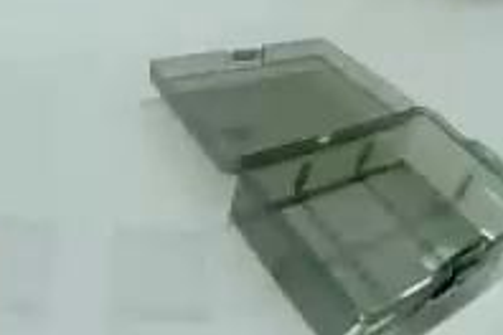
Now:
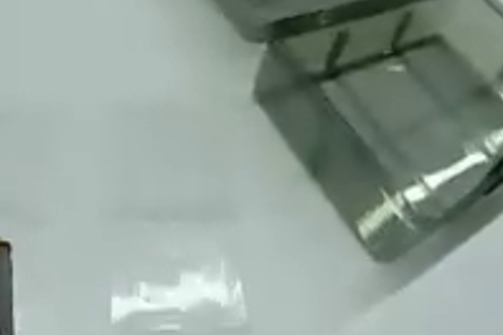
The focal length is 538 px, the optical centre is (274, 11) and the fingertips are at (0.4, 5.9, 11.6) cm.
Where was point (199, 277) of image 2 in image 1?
out of view
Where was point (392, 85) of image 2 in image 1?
[355, 206]
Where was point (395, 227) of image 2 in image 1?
[353, 326]
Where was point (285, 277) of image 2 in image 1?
out of view
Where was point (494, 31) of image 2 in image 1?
[449, 155]
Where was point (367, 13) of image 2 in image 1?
[332, 145]
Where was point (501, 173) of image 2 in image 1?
[445, 278]
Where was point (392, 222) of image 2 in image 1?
[351, 322]
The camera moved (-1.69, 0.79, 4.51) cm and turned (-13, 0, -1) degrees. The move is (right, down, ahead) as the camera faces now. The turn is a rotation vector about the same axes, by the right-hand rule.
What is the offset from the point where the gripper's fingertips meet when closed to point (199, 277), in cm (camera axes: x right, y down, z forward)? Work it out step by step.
Same point in image 1: out of view, so can't triangulate
Estimated depth ~ 19.0 cm
Right of the camera ~ -2.9 cm
Down from the camera ~ 10.4 cm
From the fingertips = (right, down, depth) - fingertips = (-2.9, 10.4, 19.0) - (0.4, 5.9, 11.6) = (-3.3, 4.5, 7.4) cm
Between the fingers? no
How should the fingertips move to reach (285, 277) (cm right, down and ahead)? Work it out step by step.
Same point in image 1: out of view, so can't triangulate
Estimated depth ~ 19.9 cm
Right of the camera ~ 0.5 cm
Down from the camera ~ 10.8 cm
From the fingertips = (right, down, depth) - fingertips = (0.5, 10.8, 19.9) - (0.4, 5.9, 11.6) = (0.1, 4.9, 8.3) cm
Between the fingers? no
